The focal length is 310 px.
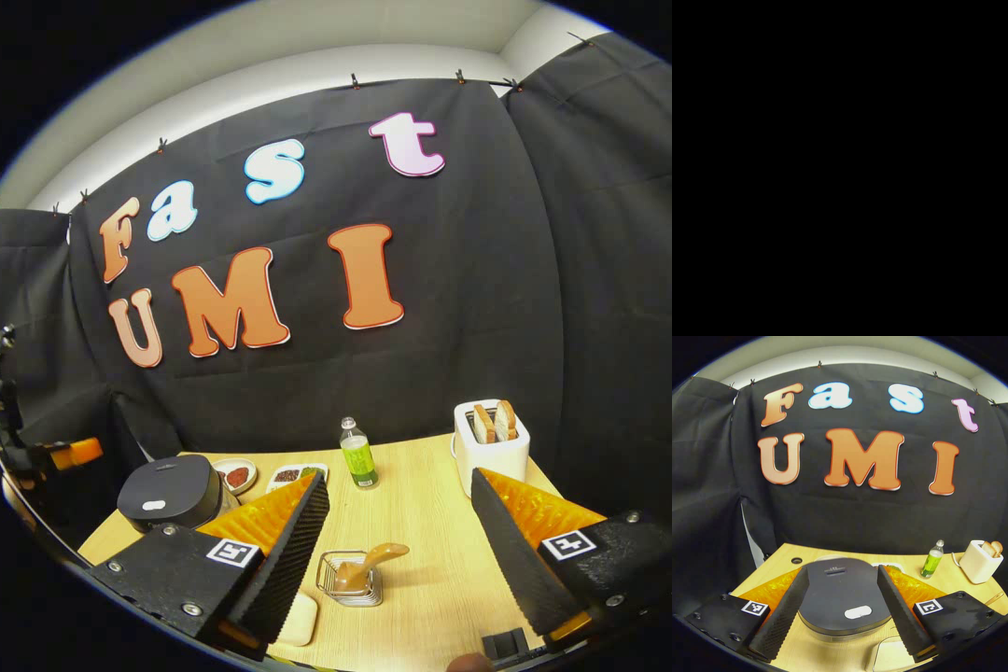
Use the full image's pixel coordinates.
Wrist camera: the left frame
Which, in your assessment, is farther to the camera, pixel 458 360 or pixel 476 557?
pixel 458 360

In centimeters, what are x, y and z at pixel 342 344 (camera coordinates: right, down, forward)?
(1.7, 2.5, 84.3)

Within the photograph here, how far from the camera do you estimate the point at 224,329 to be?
88.6cm

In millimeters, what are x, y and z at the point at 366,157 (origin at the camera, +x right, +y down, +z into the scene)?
(59, -593, 727)

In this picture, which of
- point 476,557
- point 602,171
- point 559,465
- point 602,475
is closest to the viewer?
point 476,557

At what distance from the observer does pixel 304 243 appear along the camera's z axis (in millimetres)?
800

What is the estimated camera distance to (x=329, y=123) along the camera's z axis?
2.368 ft

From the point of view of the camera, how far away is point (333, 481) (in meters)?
0.69

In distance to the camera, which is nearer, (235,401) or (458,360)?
(458,360)

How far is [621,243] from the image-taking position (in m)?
0.43

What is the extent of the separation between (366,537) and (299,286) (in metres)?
0.72

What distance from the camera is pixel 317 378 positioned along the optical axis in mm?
876

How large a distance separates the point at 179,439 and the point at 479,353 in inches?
49.66

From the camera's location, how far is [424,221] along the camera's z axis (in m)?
0.74

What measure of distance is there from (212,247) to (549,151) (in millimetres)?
1092

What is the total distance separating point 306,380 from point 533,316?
0.70 m

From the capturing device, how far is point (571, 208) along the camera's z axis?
56.6 cm
